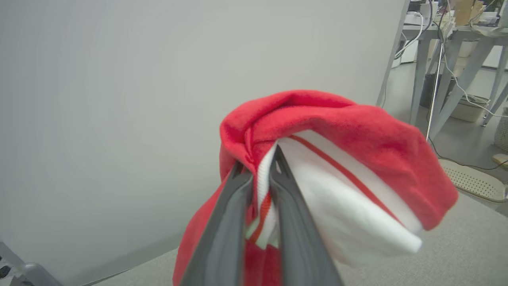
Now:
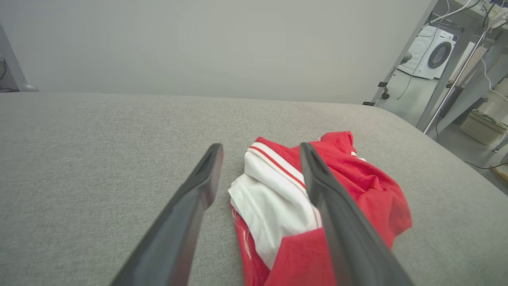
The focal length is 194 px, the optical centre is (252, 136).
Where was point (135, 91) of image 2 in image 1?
[141, 224]
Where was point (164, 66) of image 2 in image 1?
[167, 194]
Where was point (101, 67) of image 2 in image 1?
[103, 216]
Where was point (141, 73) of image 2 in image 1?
[144, 208]
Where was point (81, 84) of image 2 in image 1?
[84, 236]
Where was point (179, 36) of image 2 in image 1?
[176, 166]
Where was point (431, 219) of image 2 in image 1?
out of view
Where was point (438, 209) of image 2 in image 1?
out of view
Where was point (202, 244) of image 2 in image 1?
out of view
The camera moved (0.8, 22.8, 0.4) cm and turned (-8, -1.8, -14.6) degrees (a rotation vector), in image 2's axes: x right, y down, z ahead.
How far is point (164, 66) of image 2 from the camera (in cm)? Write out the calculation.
Match in image 1: (167, 194)
Lens distortion: small
With the camera's turn undone = (167, 194) rotated by (8, 1.8, 14.6) degrees = (168, 144)
Parallax in y = 144 − 66 = 78 px
Pixels from centre = 144 − 136 = 8 px
Depth = (focal length × move down − pixels from centre × move ahead) ÷ parallax = (194 × 22.8 − 8 × 0.4) ÷ 78 = (4423.2 − 3.2) ÷ 78 = 4420 ÷ 78 = 56.7 cm
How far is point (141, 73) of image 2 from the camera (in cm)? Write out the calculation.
Match in image 1: (144, 208)
Lens distortion: small
With the camera's turn undone = (144, 208) rotated by (8, 1.8, 14.6) degrees = (144, 151)
Parallax in y = 151 − 73 = 78 px
Pixels from centre = 151 − 136 = 15 px
Depth = (focal length × move down − pixels from centre × move ahead) ÷ parallax = (194 × 22.8 − 15 × 0.4) ÷ 78 = (4423.2 − 6) ÷ 78 = 4417.2 ÷ 78 = 56.6 cm
